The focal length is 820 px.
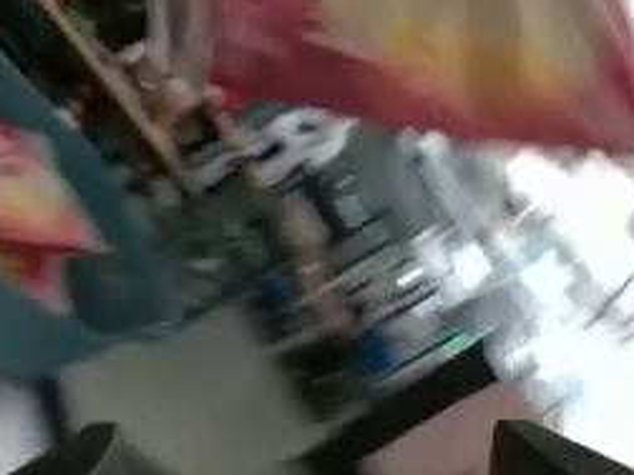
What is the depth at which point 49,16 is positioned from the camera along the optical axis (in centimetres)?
289.6

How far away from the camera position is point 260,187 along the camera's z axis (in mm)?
3772

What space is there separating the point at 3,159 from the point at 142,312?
0.15 meters

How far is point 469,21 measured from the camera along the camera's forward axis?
9.87 inches

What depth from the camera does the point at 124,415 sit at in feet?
10.57

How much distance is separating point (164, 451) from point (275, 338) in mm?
1960

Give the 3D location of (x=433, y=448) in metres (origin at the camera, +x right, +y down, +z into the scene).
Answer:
(0.662, 1.226, 4.707)

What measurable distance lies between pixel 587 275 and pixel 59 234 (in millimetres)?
4125

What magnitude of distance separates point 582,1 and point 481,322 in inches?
185.64

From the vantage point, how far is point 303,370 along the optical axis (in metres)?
5.43

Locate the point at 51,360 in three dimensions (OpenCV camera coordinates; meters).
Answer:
(-0.184, 0.085, 0.542)

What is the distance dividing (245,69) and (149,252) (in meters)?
0.44

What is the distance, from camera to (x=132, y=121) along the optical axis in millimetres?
3389

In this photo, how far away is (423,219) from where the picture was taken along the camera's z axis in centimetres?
502.7

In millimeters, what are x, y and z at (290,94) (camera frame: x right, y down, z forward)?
(-8, -37, 217)

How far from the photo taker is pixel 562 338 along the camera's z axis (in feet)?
14.07

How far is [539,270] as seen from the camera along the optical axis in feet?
14.90
